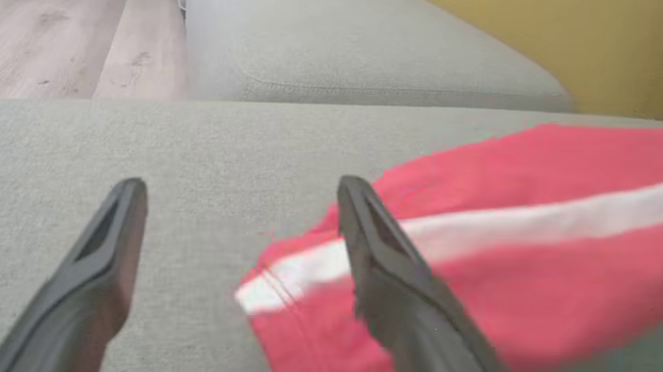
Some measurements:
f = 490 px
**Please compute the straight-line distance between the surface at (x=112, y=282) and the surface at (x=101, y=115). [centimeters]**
~38.1 centimeters

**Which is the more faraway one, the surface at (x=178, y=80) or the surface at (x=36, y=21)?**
the surface at (x=36, y=21)

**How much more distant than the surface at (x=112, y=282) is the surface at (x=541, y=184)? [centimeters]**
~16.8 centimeters

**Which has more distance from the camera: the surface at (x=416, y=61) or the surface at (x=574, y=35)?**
the surface at (x=574, y=35)

